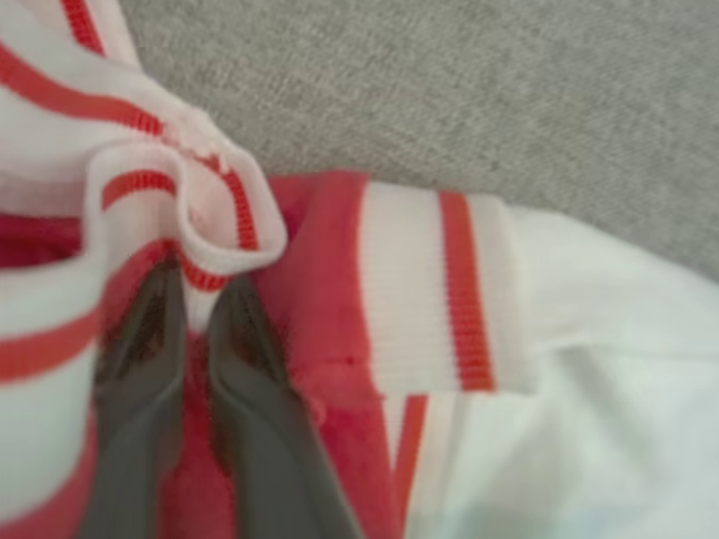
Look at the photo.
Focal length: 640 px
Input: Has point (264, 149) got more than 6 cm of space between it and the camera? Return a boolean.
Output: true
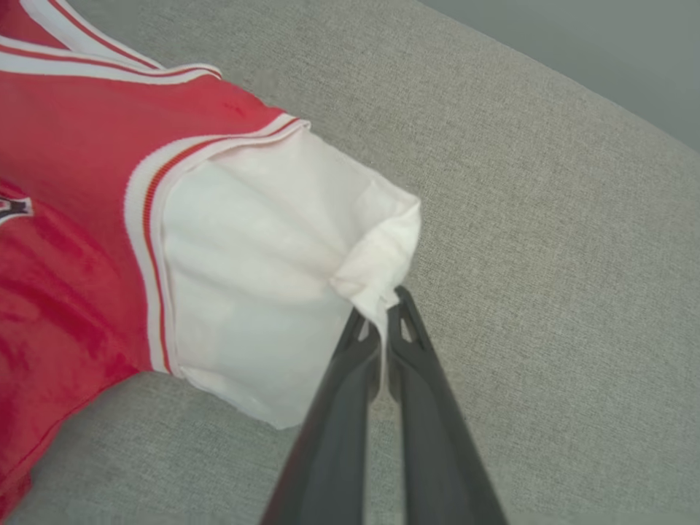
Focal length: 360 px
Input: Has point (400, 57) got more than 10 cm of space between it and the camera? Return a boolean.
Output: true
